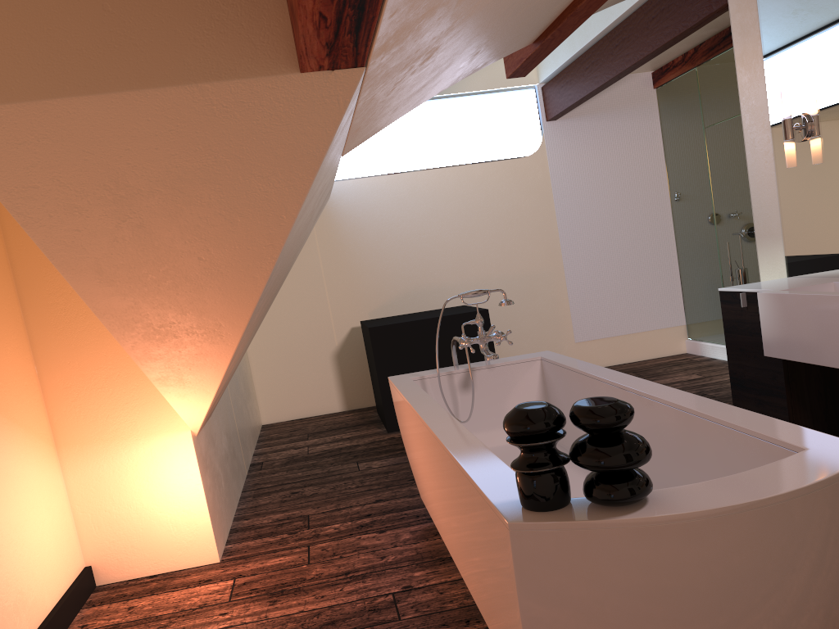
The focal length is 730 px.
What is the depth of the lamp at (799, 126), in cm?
316.6
